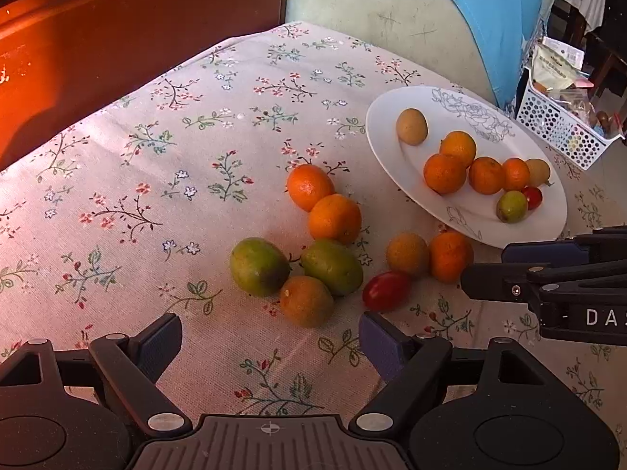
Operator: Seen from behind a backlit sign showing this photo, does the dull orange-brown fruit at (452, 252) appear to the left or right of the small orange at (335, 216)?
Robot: left
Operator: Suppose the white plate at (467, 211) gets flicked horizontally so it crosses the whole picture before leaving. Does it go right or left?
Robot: left
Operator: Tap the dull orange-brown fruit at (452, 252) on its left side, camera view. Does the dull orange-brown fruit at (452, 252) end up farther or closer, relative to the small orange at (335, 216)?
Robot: farther
